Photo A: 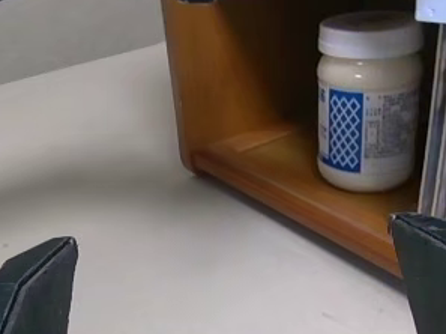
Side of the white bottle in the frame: right.
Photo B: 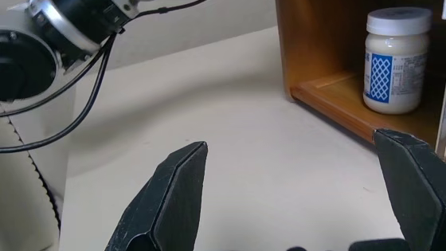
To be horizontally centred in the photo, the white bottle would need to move left.
